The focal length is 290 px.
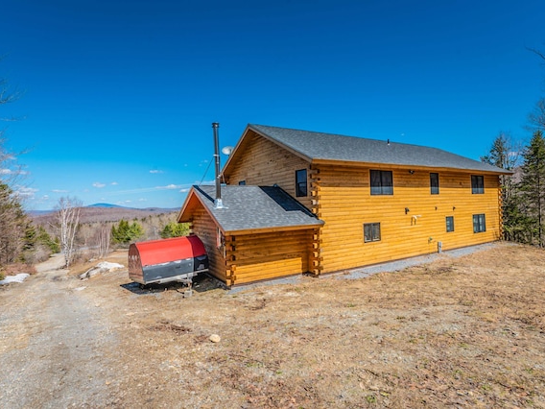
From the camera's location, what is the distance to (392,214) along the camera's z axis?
14751mm

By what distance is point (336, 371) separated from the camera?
16.4 feet

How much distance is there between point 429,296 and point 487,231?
46.8 ft

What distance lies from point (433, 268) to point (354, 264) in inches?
139

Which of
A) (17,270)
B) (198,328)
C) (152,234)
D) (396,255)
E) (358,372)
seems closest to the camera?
(358,372)

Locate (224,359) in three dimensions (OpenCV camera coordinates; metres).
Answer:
(-0.94, 3.01, 5.63)

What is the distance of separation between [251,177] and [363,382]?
13.5m

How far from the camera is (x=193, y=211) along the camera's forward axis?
577 inches

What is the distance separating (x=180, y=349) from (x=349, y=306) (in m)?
4.83

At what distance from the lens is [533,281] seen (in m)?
10.7

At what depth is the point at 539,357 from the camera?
17.3 feet

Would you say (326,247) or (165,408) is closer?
(165,408)

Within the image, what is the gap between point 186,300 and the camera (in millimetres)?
10209

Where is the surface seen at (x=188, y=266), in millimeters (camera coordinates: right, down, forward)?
(-3397, 2506, 11733)

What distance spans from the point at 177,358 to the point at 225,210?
20.7 ft

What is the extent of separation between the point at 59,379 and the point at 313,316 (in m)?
5.55

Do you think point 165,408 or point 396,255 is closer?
point 165,408

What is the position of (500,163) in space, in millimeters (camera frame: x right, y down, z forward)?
(20909, -3734, 26647)

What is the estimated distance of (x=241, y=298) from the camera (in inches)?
390

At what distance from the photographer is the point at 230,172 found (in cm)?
1973

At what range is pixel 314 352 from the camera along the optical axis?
570 cm

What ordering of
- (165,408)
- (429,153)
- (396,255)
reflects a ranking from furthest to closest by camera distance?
1. (429,153)
2. (396,255)
3. (165,408)

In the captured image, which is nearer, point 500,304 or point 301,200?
point 500,304
